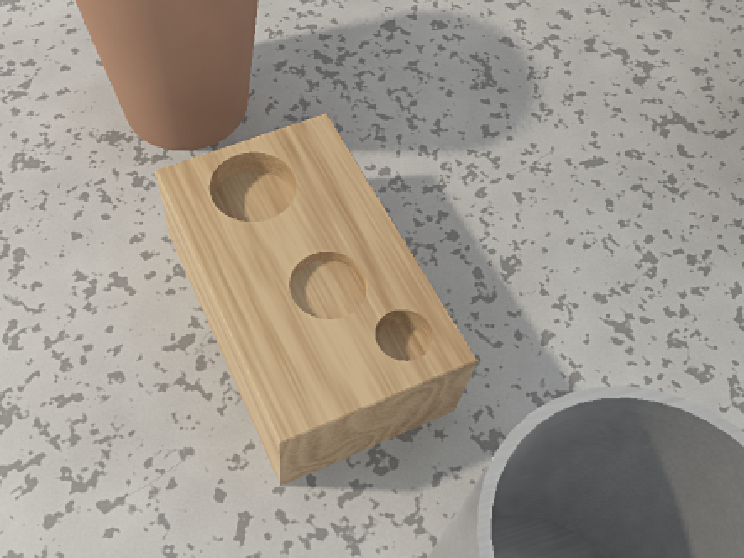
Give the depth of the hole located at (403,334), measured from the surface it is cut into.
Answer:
0.4 in
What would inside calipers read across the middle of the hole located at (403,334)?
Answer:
0.7 in
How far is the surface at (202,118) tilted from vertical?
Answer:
7°
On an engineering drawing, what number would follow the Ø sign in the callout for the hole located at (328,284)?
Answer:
1.0 in
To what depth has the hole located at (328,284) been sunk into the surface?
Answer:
0.2 in
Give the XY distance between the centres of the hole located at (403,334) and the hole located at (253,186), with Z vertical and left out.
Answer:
3.1 in
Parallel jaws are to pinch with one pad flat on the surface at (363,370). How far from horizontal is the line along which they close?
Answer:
90°
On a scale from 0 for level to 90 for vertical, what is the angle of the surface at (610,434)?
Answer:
90°
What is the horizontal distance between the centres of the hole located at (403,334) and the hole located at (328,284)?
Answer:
1.2 in
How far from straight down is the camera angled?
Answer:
32°
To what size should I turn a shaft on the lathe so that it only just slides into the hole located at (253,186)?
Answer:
1.2 in
